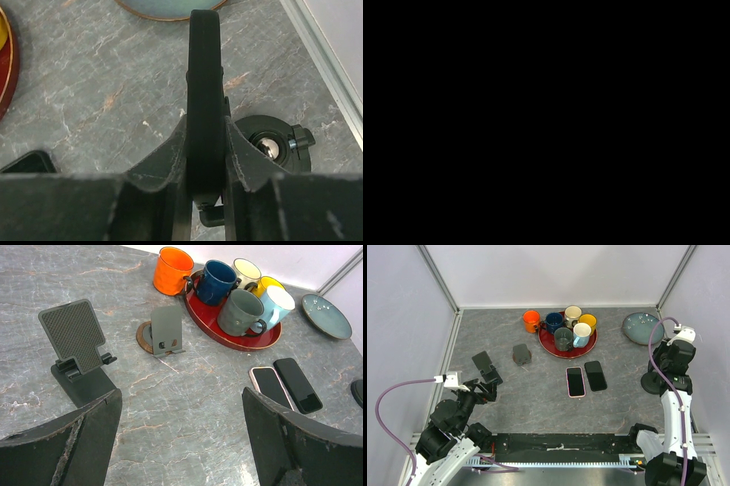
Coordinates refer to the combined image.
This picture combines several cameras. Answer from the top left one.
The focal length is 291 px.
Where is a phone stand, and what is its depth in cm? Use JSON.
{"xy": [273, 145], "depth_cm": 33.0}
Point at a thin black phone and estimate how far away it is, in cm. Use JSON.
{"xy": [32, 163], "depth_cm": 34.4}
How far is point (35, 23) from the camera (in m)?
0.413
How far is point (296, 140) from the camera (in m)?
0.328
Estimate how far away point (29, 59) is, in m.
0.397
